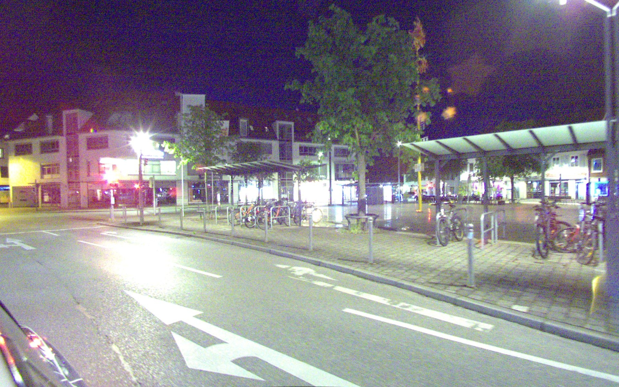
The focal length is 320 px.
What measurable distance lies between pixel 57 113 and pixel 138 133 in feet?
62.5

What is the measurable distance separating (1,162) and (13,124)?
8.62m

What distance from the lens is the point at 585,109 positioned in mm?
43022

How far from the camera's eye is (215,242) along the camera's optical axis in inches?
415

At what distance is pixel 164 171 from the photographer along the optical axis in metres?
45.8

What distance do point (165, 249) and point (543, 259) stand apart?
30.2ft

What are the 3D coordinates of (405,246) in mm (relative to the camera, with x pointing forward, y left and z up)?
(7813, -2442, -1283)

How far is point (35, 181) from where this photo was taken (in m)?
39.8

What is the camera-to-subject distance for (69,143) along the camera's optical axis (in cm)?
4619

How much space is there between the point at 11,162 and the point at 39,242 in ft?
170

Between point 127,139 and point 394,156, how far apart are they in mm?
42217

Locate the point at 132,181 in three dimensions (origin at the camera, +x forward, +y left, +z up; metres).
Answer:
(43.52, 23.36, 1.44)

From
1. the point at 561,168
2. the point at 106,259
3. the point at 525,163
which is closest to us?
the point at 106,259

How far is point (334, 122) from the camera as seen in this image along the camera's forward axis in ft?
32.6

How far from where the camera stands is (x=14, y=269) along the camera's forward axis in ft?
23.2

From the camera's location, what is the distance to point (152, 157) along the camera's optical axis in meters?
44.8

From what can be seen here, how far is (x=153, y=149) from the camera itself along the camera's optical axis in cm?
4516

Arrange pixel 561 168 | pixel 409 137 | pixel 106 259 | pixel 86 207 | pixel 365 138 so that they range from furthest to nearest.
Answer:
pixel 86 207
pixel 561 168
pixel 365 138
pixel 409 137
pixel 106 259

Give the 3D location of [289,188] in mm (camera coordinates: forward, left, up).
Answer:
(55948, 2727, 642)

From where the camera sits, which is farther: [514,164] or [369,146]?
[514,164]

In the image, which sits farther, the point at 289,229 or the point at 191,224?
the point at 191,224

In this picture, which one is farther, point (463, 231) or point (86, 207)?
point (86, 207)

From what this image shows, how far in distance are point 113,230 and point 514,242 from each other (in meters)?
16.9
